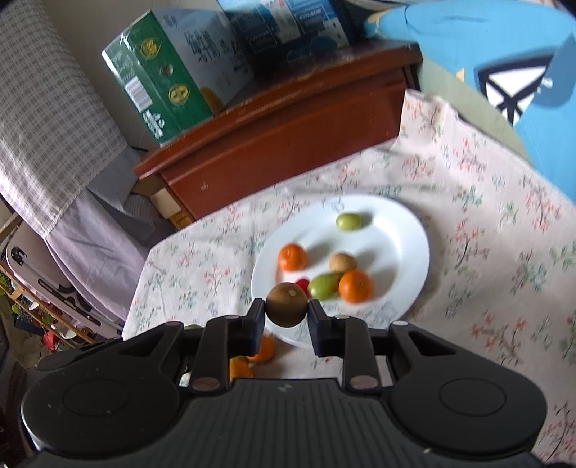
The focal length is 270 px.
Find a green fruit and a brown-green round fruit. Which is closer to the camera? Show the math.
Green fruit: pixel (323, 288), depth: about 25.4 cm
Brown-green round fruit: pixel (287, 301), depth: about 13.5 cm
Comparison: 13.5 < 25.4
Closer to the camera: brown-green round fruit
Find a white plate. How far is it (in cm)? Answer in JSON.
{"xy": [391, 249], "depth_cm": 27.3}
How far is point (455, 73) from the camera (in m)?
0.21
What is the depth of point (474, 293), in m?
0.20
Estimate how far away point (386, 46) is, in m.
0.29
